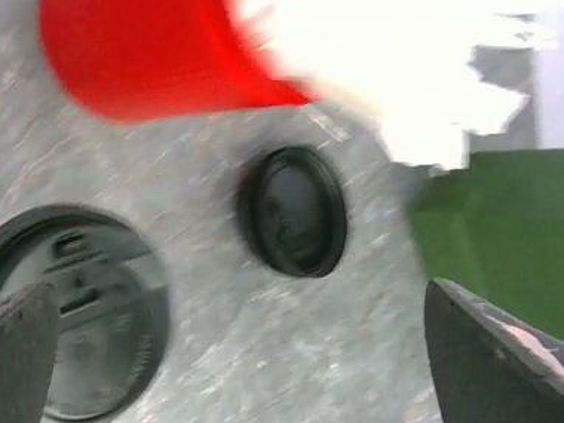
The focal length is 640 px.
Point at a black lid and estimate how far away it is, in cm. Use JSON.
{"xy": [290, 199], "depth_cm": 44.9}
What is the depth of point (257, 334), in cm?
45.7
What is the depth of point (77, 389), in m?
0.238
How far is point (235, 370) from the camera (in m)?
0.445
